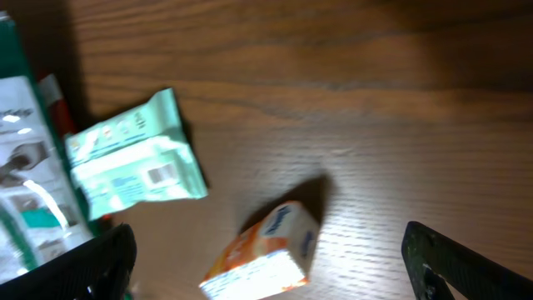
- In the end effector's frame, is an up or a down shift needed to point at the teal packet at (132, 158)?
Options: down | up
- down
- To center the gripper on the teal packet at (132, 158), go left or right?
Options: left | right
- left
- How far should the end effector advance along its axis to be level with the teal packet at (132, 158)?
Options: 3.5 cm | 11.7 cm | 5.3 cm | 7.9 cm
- 11.7 cm
